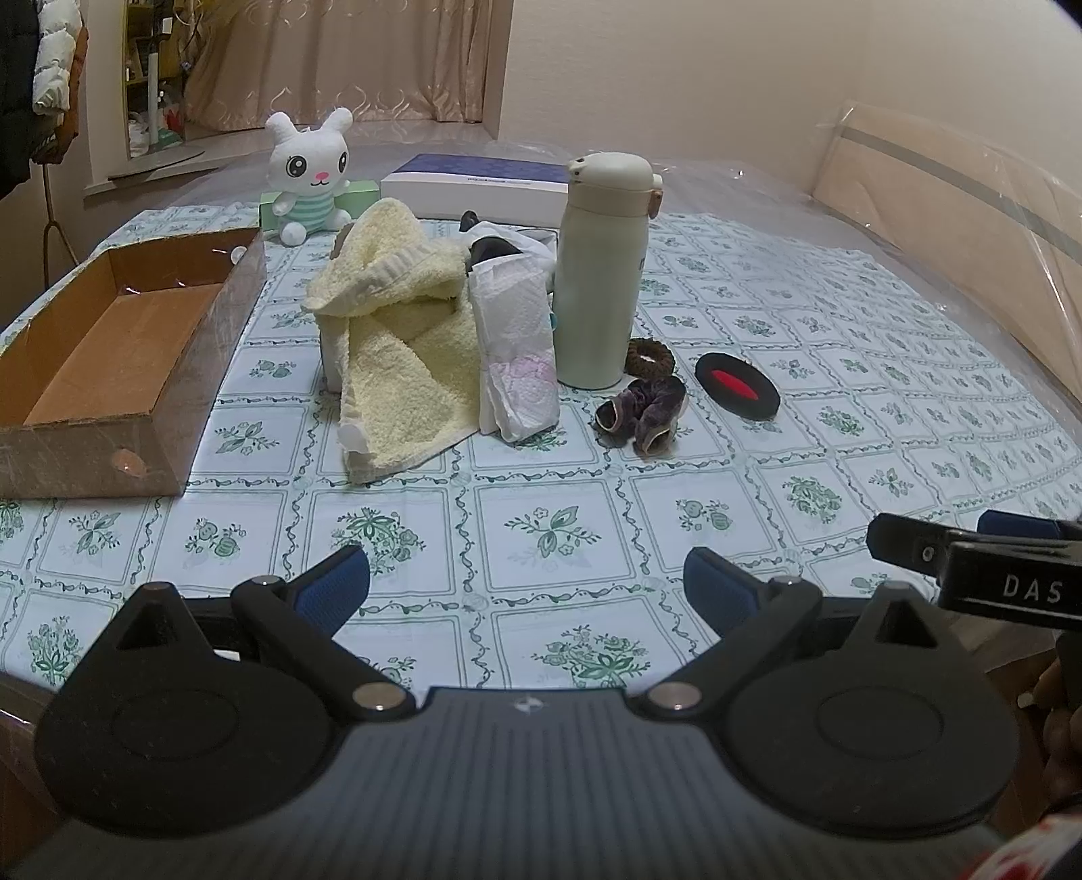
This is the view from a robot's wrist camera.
To grasp the cream thermos bottle at (614, 191), the gripper must open about 62 mm.
The cream thermos bottle at (614, 191) lies at roughly 313 mm from the camera.
